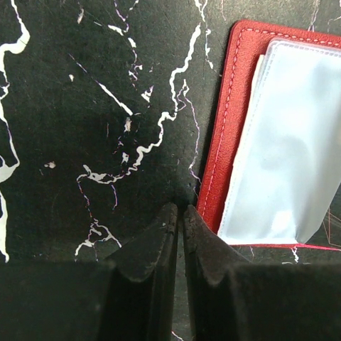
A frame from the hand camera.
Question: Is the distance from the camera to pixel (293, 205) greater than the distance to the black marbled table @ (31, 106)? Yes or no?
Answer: Yes

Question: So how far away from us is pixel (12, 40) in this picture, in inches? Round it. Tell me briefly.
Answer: The distance between the lens and pixel (12, 40) is 4 in.

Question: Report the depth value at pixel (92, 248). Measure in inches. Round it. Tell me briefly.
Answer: The estimated depth of pixel (92, 248) from the camera is 6 in.

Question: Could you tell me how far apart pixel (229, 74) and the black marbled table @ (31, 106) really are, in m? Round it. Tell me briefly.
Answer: Measured in 3D, the distance from pixel (229, 74) to the black marbled table @ (31, 106) is 0.08 m.

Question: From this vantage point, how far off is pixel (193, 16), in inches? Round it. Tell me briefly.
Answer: The z-distance from the camera to pixel (193, 16) is 4 in.

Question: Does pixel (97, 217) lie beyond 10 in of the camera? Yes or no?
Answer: No

